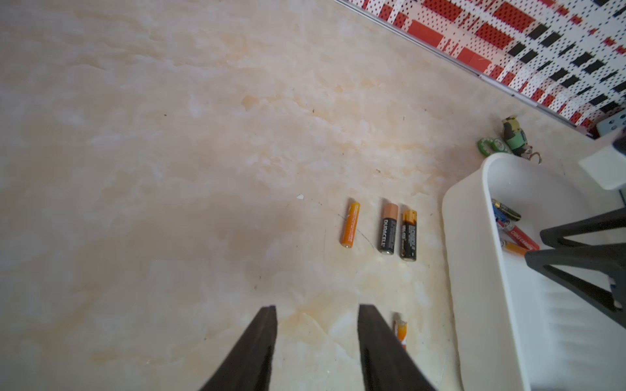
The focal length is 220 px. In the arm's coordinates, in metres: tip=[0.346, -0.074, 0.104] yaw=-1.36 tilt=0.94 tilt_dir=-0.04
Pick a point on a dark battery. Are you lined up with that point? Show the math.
Dark battery: at (409, 216)
Where the gripper would land if lowered vertically: (279, 309)
Offset right in the image ≈ 0.129 m
Offset up in the image ≈ 0.081 m
Image right, in the arm's axes = (cos(yaw), sin(yaw)) = (cos(-1.36), sin(-1.36)) = (0.209, -0.978)
Image up, in the arm's axes = (-sin(yaw), cos(yaw)) = (0.978, 0.209)
Move = offset right × image right + offset up × image up = 0.129 × (0.209, -0.978) + 0.081 × (0.978, 0.209) = (0.106, -0.109) m
Goal = tip + move = (0.346, -0.074) + (0.106, -0.109) = (0.452, -0.183) m
Length of the move = √(0.106² + (-0.109)²) = 0.152 m
Lined up (within 0.02 m)? 0.152 ≥ 0.02, so no
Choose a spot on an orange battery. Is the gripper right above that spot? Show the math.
Orange battery: at (353, 216)
Where the gripper would land if lowered vertically: (279, 309)
Offset right in the image ≈ 0.065 m
Offset up in the image ≈ 0.075 m
Image right, in the arm's axes = (cos(yaw), sin(yaw)) = (cos(-1.36), sin(-1.36)) = (0.209, -0.978)
Image up, in the arm's axes = (-sin(yaw), cos(yaw)) = (0.978, 0.209)
Move = offset right × image right + offset up × image up = 0.065 × (0.209, -0.978) + 0.075 × (0.978, 0.209) = (0.087, -0.048) m
Goal = tip + move = (0.346, -0.074) + (0.087, -0.048) = (0.433, -0.122) m
Length of the move = √(0.087² + (-0.048)²) = 0.099 m
Lined up (within 0.02 m)? 0.099 ≥ 0.02, so no
